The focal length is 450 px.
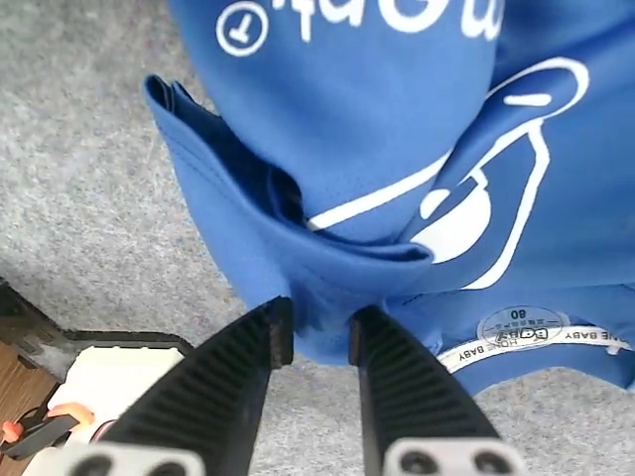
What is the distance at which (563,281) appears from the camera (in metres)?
0.16

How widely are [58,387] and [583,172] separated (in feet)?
0.90

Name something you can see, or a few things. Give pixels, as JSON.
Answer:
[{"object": "blue shirt", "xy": [378, 129]}]

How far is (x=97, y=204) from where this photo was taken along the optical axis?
0.606 feet

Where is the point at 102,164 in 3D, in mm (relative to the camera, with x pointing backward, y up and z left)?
(-174, 29, 87)

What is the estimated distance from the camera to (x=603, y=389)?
8.66 inches

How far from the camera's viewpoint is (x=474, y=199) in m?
0.15

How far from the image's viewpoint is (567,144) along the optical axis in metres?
0.13

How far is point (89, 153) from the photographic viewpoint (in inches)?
6.75

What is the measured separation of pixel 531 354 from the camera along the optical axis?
0.649 feet

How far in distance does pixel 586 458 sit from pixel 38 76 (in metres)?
0.32

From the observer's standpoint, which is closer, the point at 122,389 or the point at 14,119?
the point at 14,119

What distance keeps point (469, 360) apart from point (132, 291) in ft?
0.52

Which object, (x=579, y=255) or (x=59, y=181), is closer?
(x=579, y=255)

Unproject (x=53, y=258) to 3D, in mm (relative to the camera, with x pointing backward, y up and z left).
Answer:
(-203, -9, 124)

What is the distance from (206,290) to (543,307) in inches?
5.76

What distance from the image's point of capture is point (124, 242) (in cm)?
19.5

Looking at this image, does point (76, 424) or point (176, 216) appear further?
point (76, 424)
